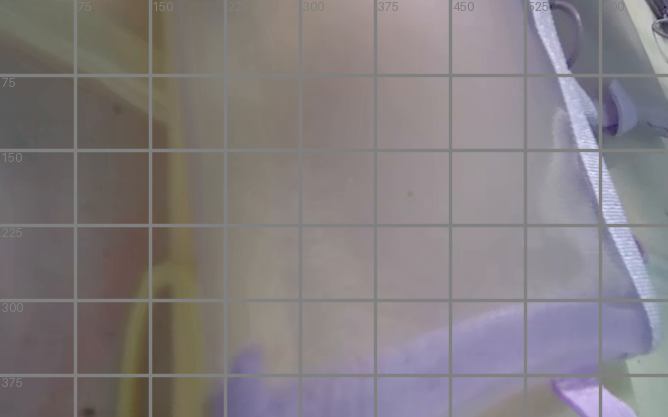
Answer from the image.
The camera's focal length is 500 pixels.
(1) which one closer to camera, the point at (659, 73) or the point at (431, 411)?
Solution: The point at (431, 411).
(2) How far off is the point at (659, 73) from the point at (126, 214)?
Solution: 289mm.
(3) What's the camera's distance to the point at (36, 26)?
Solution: 77mm.
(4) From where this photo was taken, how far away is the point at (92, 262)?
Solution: 72mm.
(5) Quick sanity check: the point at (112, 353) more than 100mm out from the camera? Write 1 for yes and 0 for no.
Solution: 0
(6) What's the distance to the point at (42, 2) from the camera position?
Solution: 78mm.
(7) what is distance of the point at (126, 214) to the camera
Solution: 75mm.
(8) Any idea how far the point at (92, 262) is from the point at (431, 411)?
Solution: 51mm.
